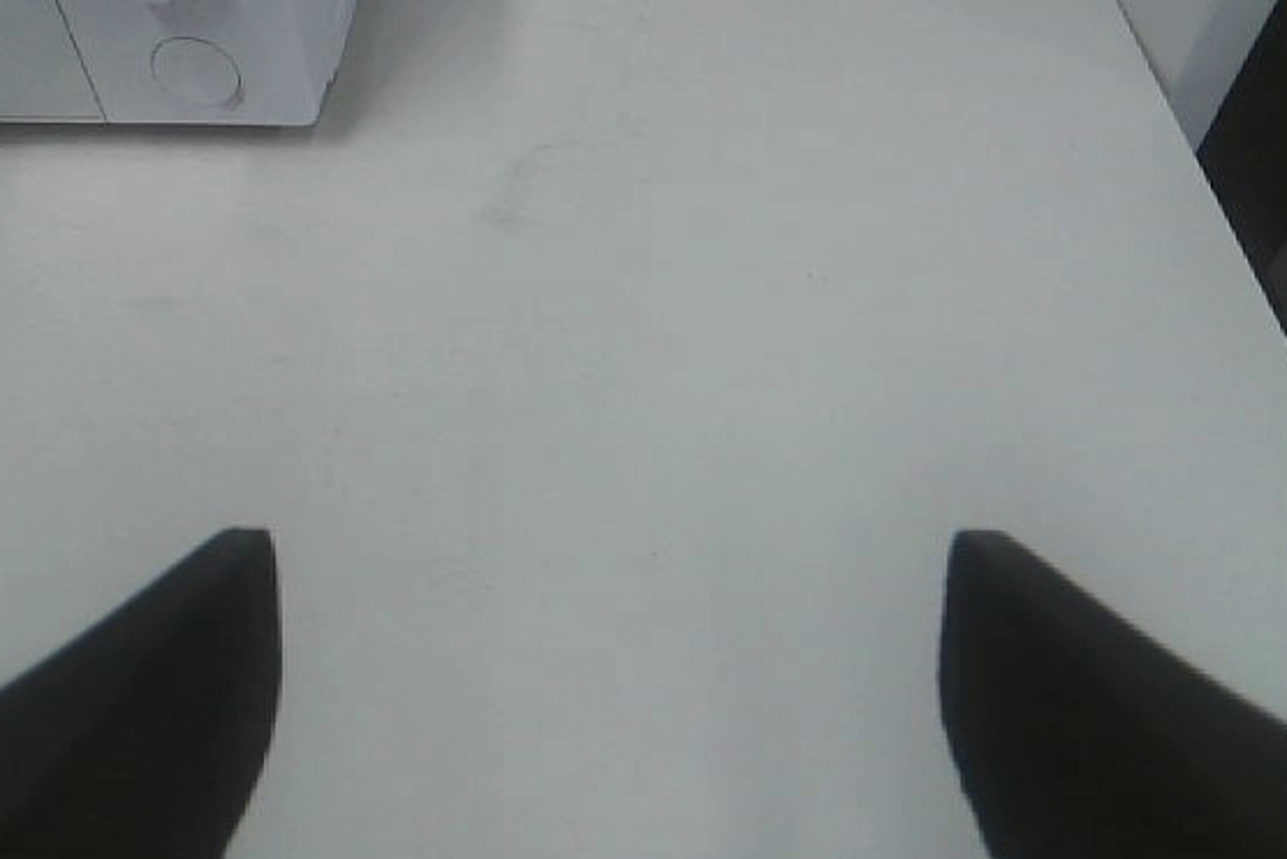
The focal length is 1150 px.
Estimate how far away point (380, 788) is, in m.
0.344
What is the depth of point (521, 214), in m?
0.505
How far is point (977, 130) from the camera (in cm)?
55.0
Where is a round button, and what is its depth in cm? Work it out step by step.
Location: (195, 72)
Edges: (153, 71), (237, 71)
Span in pixels = 237 - 153 = 84 px
True span: about 3.5 cm
Depth = focal length * true span / span in pixels = 1150 * 3.5 / 84 = 47.9 cm
